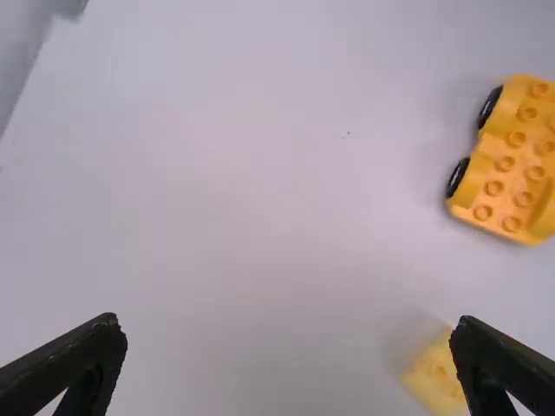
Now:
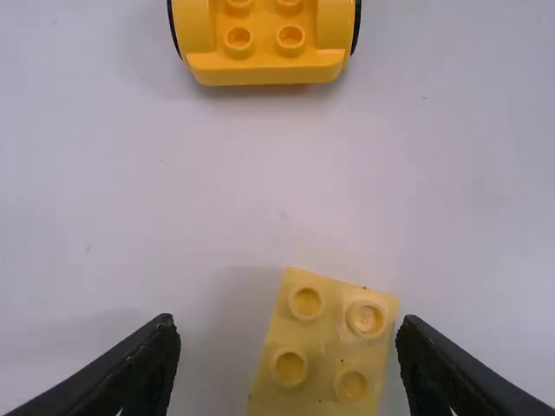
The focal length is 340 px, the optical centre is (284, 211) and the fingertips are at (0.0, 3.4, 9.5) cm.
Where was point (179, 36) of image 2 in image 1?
[454, 197]
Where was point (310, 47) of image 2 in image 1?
[522, 230]
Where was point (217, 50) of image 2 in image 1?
[469, 209]
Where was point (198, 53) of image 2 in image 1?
[459, 206]
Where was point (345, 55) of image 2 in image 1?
[542, 241]
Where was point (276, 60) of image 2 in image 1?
[499, 229]
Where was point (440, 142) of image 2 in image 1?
out of view
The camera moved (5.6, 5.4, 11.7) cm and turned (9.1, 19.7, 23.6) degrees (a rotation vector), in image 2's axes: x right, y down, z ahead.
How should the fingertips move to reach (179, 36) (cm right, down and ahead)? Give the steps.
Match in image 1: (454, 197)
Lens distortion: small
Without the rotation = (454, 197) rotated by (-9.1, -19.7, -23.6) degrees = (320, 211)
Shift in y = 211 - 36 = 175 px
Pixels from centre = 211 - 211 = 0 px
Depth = (focal length · move down - pixels from centre · move ahead) / shift = (340 · 5.4 - 0 · 11.7) / 175 = (1836 - 0) / 175 = 1836 / 175 = 10.5 cm
Right of the camera = (x - centre x) · depth / focal length = (179 - 284) · 10.5 / 340 = -3.2 cm
Down from the camera = (y - centre y) · depth / focal length = (36 - 211) · 10.5 / 340 = -5.4 cm
From the fingertips = (right, down, depth) - fingertips = (-3.2, -5.4, 10.5) - (0.0, 3.4, 9.5) = (-3.2, -8.8, 1.0) cm
Would closing now pinch that exact spot? no
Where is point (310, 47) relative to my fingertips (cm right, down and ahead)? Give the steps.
Match in image 1: (522, 230)
Lens distortion: small
Without the rotation = (522, 230) rotated by (-9.1, -19.7, -23.6) degrees = (380, 215)
Shift in y = 215 - 47 = 168 px
Pixels from centre = 215 - 211 = 4 px
Depth = (focal length · move down - pixels from centre · move ahead) / shift = (340 · 5.4 - 4 · 11.7) / 168 = (1836 - 46.8) / 168 = 1789.2 / 168 = 10.7 cm
Right of the camera = (x - centre x) · depth / focal length = (310 - 284) · 10.7 / 340 = 0.8 cm
Down from the camera = (y - centre y) · depth / focal length = (47 - 211) · 10.7 / 340 = -5.2 cm
From the fingertips = (right, down, depth) - fingertips = (0.8, -5.2, 10.7) - (0.0, 3.4, 9.5) = (0.8, -8.6, 1.2) cm
Would closing now pinch that exact spot? no
